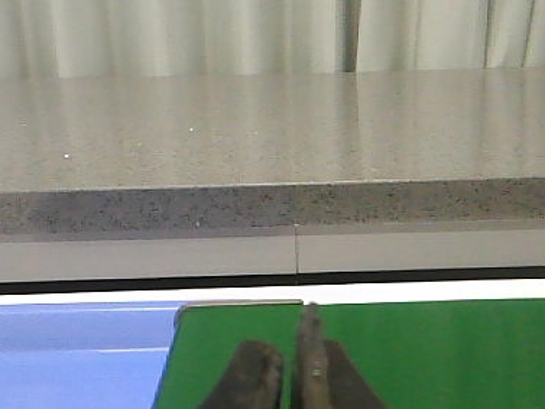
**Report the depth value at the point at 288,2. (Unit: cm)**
114.2

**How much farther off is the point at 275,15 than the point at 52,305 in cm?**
61.3

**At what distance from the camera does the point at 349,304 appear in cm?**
44.0

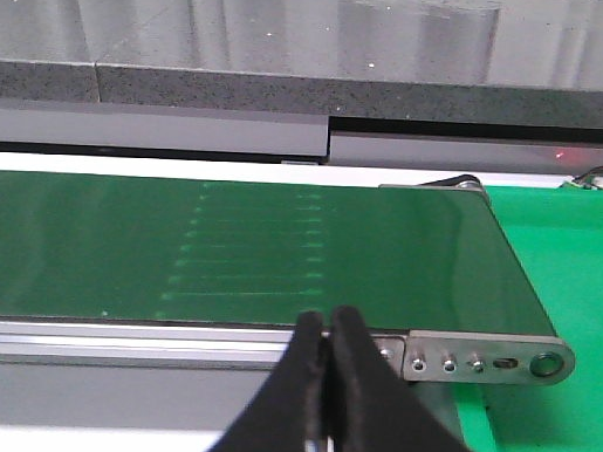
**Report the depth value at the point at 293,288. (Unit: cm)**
30.6

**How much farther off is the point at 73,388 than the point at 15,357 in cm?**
4.5

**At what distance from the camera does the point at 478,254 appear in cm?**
33.8

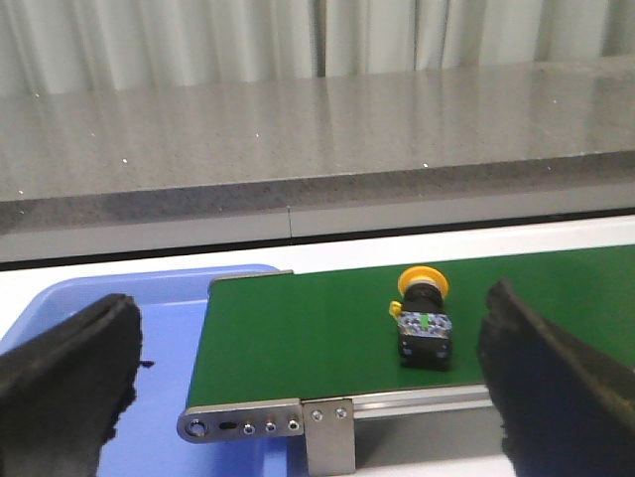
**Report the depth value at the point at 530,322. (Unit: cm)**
8.6

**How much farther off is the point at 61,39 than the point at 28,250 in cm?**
48.2

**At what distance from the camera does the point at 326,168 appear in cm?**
62.2

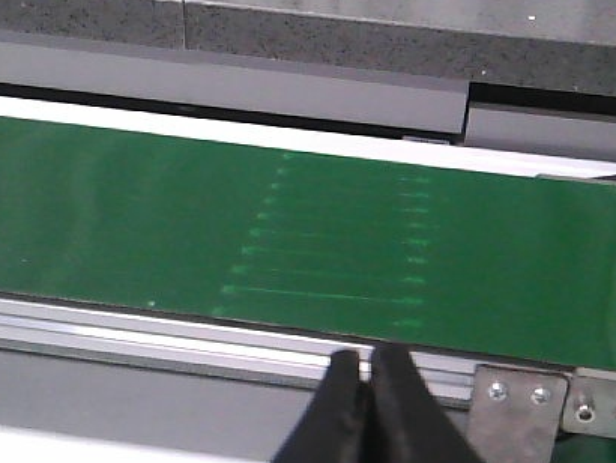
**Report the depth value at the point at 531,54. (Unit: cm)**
52.7

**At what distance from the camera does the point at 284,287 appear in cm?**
30.6

